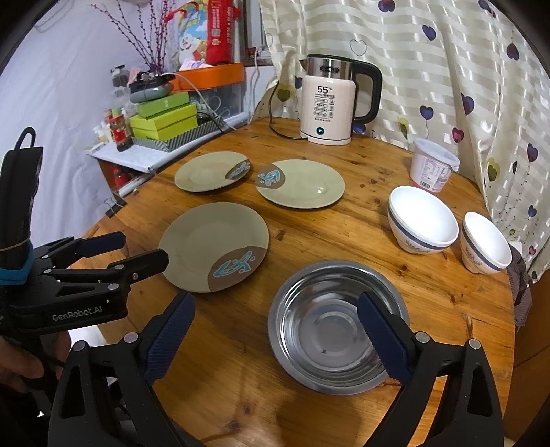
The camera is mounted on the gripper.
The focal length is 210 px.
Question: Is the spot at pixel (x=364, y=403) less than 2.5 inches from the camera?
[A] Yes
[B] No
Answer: B

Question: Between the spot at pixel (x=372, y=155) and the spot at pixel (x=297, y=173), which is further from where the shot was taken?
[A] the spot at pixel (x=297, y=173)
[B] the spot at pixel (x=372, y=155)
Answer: B

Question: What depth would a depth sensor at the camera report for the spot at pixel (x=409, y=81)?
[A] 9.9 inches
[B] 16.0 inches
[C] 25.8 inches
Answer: B

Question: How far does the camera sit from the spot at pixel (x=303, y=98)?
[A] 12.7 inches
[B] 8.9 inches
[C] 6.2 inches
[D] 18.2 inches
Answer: D

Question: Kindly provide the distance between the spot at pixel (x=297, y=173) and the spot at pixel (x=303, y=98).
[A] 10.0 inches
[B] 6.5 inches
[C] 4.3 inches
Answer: A

